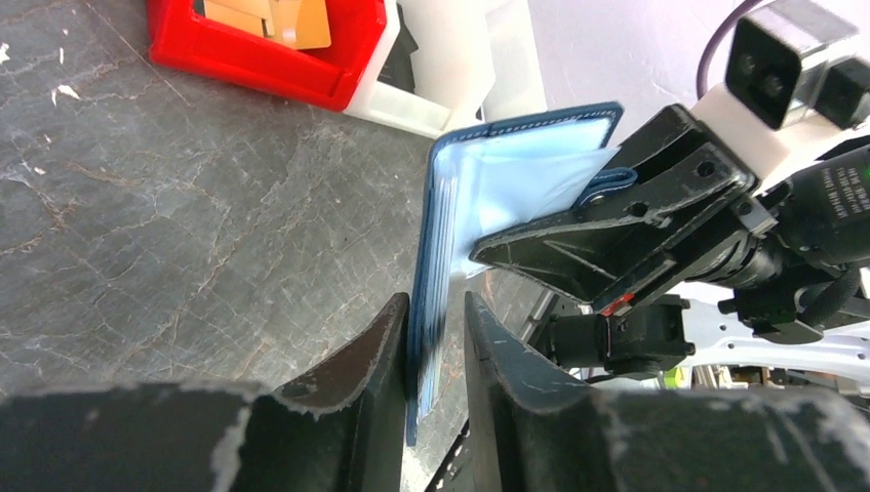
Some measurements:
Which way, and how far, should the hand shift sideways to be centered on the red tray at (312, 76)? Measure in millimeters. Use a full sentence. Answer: Relative to the jaws, the side-to-side position of the red tray at (312, 76) is 78 millimeters left.
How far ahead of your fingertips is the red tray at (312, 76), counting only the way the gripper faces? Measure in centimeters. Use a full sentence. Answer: In the gripper's forward direction, the gap from the tips to the red tray at (312, 76) measures 17.9 centimeters.
